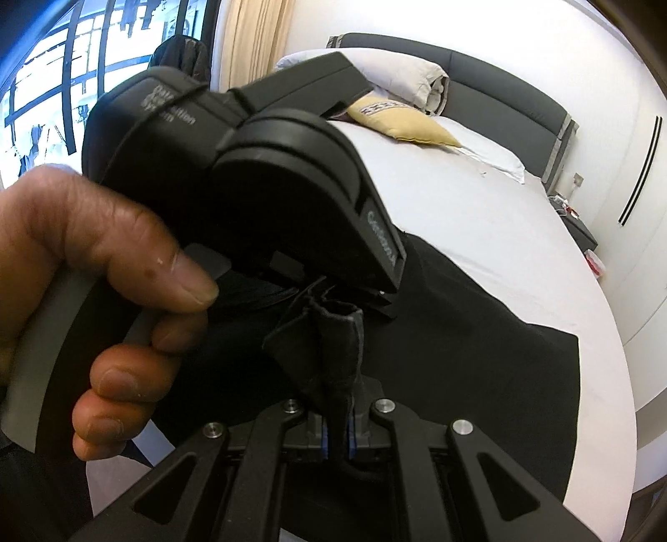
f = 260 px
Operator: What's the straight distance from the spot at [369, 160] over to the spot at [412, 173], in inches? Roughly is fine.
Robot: 4 inches
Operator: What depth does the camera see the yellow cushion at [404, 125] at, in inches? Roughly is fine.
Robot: 30 inches
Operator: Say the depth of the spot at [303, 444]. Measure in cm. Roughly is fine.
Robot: 7 centimetres
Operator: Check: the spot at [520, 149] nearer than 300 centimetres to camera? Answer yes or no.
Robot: yes
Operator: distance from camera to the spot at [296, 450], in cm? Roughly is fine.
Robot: 6 centimetres
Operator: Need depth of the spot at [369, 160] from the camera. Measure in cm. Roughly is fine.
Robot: 53 centimetres
